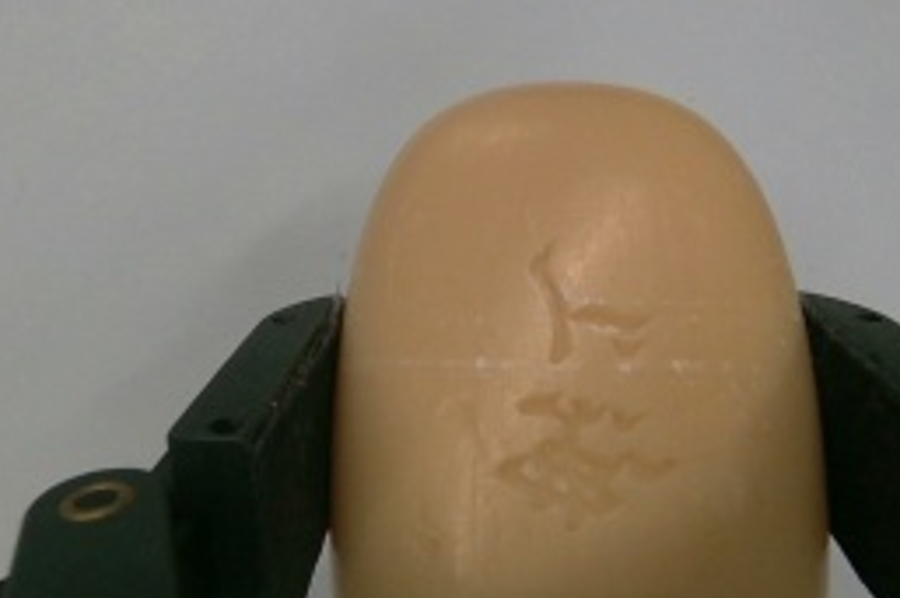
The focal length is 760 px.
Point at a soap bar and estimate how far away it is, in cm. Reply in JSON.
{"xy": [583, 512], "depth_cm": 6.7}
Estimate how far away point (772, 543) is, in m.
0.070
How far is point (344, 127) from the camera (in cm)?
18.4
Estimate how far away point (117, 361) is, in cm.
16.0
